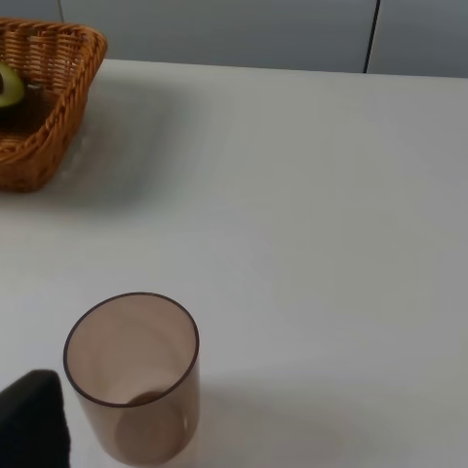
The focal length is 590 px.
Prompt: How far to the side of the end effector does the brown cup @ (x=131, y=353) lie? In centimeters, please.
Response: About 9.2 centimeters left, I think.

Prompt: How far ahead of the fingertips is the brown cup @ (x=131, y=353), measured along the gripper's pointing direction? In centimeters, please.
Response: 21.5 centimeters.

